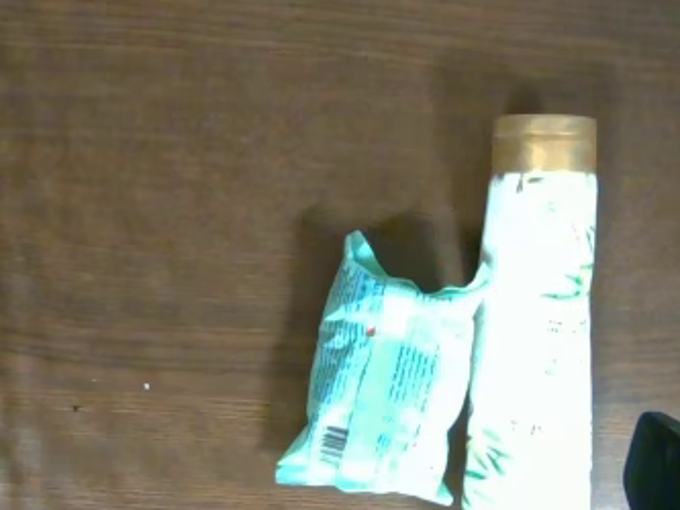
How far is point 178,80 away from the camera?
338mm

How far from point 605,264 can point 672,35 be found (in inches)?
5.16

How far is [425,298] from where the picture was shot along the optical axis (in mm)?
308

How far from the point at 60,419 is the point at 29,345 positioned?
1.57 inches

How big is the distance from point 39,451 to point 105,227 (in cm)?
11.7

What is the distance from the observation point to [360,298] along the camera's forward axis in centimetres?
31.2

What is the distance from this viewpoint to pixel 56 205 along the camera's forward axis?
33.0 cm

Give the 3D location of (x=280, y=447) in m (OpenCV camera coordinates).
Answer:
(-0.030, 0.097, 0.339)

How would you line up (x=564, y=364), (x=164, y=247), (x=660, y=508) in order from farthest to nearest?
(x=164, y=247)
(x=564, y=364)
(x=660, y=508)

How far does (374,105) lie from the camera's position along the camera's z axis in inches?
13.67

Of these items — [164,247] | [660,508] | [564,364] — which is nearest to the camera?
[660,508]

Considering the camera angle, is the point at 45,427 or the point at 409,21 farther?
the point at 409,21

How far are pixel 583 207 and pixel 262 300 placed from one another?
160 mm

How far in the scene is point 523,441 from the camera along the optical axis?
1.042ft

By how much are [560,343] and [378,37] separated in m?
0.179

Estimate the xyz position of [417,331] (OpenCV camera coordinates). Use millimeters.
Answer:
(35, 35, 313)

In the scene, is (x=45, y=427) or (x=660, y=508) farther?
(x=45, y=427)

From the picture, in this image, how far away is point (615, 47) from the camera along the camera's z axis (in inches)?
14.18

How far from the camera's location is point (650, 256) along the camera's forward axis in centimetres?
36.0

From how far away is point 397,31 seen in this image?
349 mm

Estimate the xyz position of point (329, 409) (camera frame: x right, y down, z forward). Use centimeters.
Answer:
(-0.5, 7.1, 31.3)

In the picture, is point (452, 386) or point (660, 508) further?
point (452, 386)

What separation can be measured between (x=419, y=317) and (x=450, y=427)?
72mm
